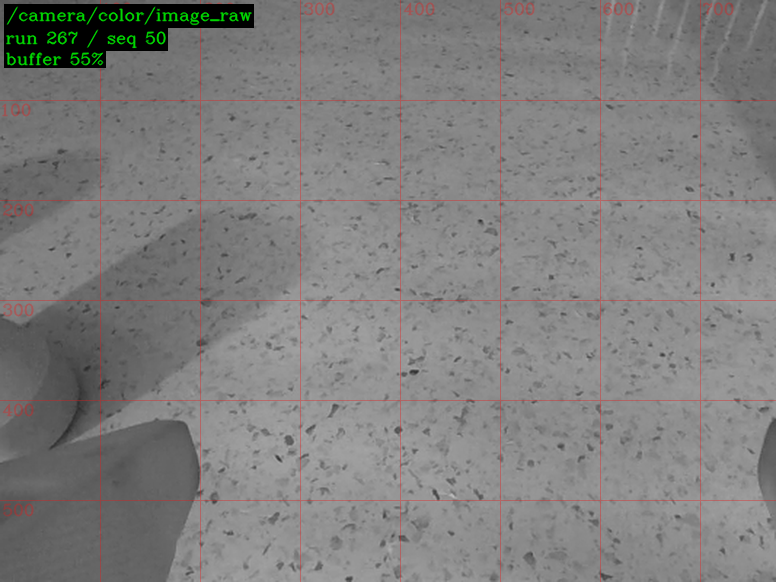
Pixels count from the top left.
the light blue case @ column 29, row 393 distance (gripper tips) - 14.0cm
